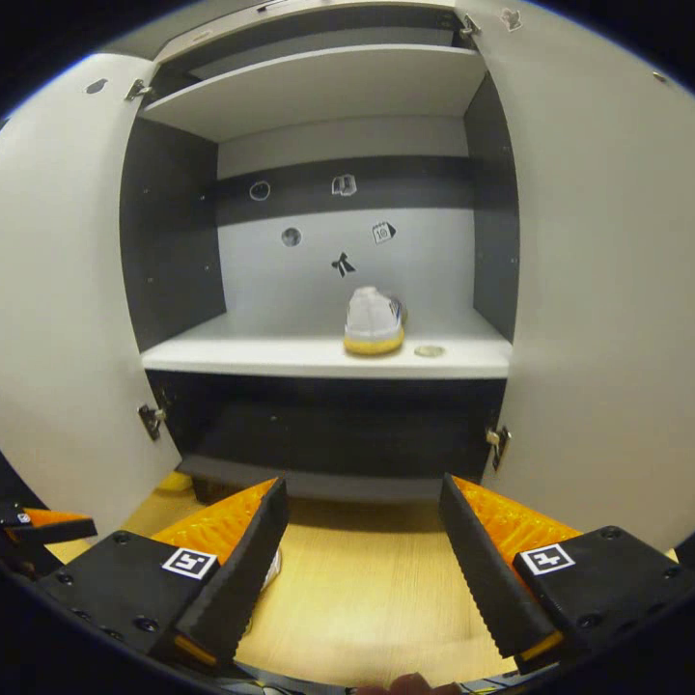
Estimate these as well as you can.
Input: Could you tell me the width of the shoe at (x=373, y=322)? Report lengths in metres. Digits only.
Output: 0.057
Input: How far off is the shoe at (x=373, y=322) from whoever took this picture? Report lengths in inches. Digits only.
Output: 11.1
